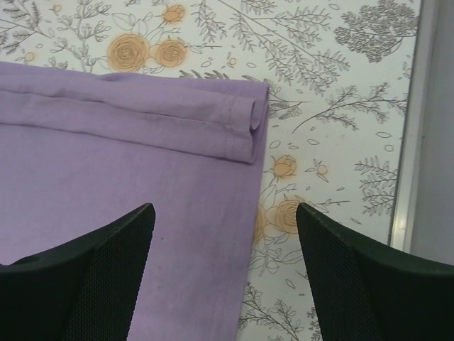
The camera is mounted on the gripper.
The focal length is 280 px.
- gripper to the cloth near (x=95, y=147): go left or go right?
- Left
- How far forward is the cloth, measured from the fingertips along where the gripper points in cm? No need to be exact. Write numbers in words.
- Nine centimetres
